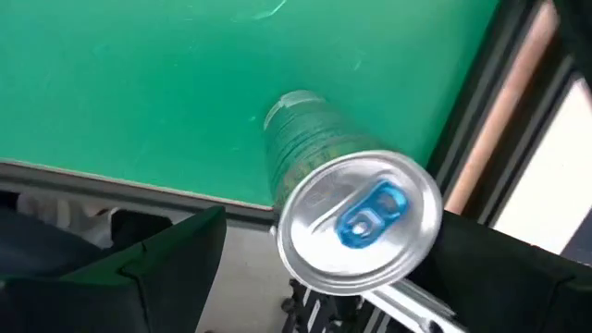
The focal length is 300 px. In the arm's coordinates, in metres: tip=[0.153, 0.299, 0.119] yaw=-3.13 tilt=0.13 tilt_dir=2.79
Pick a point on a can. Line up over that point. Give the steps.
Can: at (356, 194)
Going straight down, the gripper lands at: (329, 219)
Gap right in the picture ~ 0.004 m
Gap up in the picture ~ 0.018 m
Picture right, in the arm's axes = (cos(yaw), sin(yaw)) = (cos(-3.13), sin(-3.13)) = (-1.000, -0.012)
Picture up, in the arm's axes = (-sin(yaw), cos(yaw)) = (0.012, -1.000)
Move = gap right * picture right + gap up * picture up = 0.004 * (-1.000, -0.012) + 0.018 * (0.012, -1.000) = (-0.004, -0.018) m
New position = tip + move = (0.153, 0.299) + (-0.004, -0.018) = (0.149, 0.281) m
Length of the move = sqrt((-0.004)**2 + (-0.018)**2) = 0.018 m
Lined up to begin with (within 0.02 m)? 0.018 < 0.02, so yes
